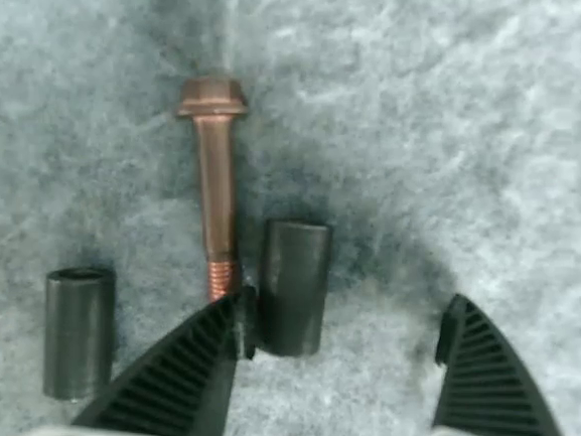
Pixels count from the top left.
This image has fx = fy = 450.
Operator: If I'm looking through this camera, how far away is the bolt located at [215, 191] (m)?
Robot: 0.120 metres
Operator: Report the point-to-point distance between the bolt located at [215, 191] and the point at [413, 251]. (in m)
Robot: 0.055 metres
Operator: The point at [61, 110] — depth (m)?
Robot: 0.132 metres
